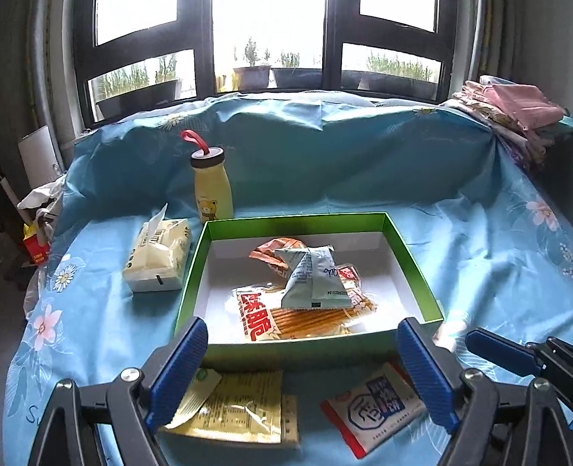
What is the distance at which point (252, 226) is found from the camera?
386 mm

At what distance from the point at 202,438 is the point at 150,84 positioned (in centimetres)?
139.9

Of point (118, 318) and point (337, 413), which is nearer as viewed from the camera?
point (337, 413)

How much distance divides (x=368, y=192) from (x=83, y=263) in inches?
24.06

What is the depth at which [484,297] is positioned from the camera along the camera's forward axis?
12.01 inches

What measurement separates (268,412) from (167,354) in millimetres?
167

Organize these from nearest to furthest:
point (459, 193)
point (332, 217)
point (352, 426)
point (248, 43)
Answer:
point (352, 426)
point (332, 217)
point (459, 193)
point (248, 43)

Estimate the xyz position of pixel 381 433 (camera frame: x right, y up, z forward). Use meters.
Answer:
(0.086, -0.188, 0.184)

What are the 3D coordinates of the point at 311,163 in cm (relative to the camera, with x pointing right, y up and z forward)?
(5.3, 14.8, 55.1)

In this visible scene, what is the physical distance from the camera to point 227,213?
49.6 cm

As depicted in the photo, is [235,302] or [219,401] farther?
[235,302]

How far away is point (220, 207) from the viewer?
477mm

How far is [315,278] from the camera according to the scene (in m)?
0.27

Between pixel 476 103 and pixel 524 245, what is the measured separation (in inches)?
17.76

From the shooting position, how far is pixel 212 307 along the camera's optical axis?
33.7 centimetres

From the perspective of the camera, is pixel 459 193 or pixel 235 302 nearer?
pixel 235 302

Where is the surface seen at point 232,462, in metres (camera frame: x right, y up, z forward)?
(-0.057, -0.215, 0.177)

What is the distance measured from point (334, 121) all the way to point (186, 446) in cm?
61.4

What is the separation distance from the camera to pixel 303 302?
0.26m

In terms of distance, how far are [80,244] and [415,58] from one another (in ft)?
5.23

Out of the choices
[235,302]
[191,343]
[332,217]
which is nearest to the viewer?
[191,343]

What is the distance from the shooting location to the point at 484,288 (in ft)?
1.03

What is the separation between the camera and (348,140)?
54.4 cm
